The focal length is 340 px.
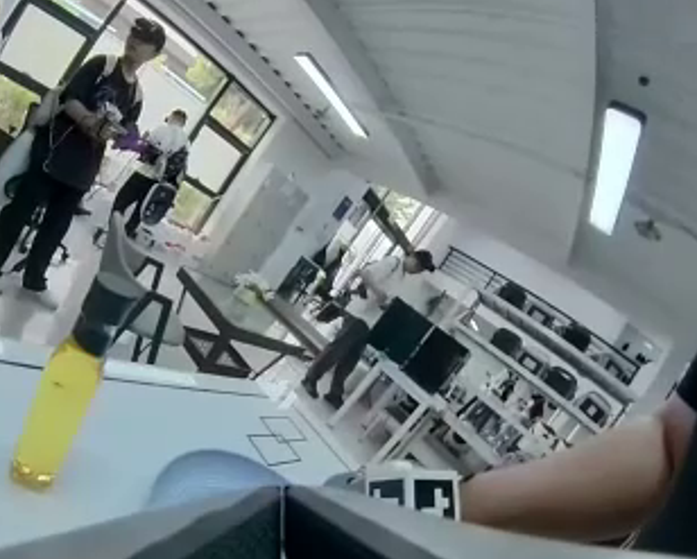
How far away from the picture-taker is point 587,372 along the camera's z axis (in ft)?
10.010

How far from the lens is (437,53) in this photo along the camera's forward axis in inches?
95.11

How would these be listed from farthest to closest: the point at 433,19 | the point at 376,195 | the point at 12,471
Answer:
the point at 376,195 → the point at 433,19 → the point at 12,471

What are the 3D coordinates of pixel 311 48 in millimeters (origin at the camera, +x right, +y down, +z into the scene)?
(-304, -2417, 3274)

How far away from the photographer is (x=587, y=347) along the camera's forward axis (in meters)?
2.979

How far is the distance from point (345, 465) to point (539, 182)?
3.321 metres

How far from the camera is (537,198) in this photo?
3.366 metres

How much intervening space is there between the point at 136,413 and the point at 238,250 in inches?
174.90

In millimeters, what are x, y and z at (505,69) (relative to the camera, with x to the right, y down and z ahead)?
(1107, -1440, 2166)

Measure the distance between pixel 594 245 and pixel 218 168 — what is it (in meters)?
4.647

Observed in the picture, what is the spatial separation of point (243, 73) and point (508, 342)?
447.6 centimetres

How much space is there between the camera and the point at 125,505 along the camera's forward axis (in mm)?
245

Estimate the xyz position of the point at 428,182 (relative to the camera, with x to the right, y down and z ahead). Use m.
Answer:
(1.042, -1.251, 4.431)

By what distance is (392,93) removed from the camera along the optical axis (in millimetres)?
3271

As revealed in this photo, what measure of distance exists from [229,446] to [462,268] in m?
5.197

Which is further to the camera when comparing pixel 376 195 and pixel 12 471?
pixel 376 195

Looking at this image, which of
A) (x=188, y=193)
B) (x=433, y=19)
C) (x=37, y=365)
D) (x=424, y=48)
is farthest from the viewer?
(x=188, y=193)

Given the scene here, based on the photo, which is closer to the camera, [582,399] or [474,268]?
[582,399]

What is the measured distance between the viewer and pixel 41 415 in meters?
0.179

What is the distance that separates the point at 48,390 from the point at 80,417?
0.109 ft

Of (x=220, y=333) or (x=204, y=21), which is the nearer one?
(x=220, y=333)

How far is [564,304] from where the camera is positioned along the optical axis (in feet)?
16.562

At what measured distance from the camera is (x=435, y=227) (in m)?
5.392
